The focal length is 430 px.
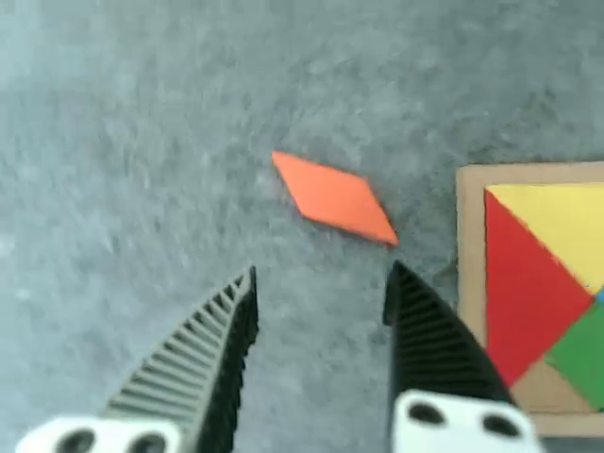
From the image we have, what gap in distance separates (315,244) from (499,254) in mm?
85

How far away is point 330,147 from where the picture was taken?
0.21 meters

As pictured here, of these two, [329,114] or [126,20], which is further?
[126,20]

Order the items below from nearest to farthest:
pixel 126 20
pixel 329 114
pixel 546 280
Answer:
pixel 546 280 < pixel 329 114 < pixel 126 20

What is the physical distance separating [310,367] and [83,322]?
0.12m

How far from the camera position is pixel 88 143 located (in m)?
0.23

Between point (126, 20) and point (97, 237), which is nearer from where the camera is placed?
point (97, 237)

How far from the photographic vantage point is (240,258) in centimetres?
21.2

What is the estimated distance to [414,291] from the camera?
0.11 metres

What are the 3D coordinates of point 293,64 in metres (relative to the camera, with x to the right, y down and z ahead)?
(-0.004, -0.088, 0.225)

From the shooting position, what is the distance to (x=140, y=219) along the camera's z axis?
0.725ft

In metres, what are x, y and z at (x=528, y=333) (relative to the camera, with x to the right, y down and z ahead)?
(0.101, 0.046, 0.191)

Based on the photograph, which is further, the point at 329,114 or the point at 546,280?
the point at 329,114

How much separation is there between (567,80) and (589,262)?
8.9 cm

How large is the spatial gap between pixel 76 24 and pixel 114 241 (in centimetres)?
13.4

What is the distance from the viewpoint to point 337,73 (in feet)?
0.72

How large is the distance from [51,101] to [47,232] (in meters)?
0.07

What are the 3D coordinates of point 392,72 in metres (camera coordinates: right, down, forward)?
(0.046, -0.081, 0.217)

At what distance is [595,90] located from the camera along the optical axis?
0.672 ft

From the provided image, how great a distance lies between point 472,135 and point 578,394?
0.13 m

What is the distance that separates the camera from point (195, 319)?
4.07 inches

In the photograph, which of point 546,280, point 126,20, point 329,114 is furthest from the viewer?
point 126,20

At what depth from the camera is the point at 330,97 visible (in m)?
0.22
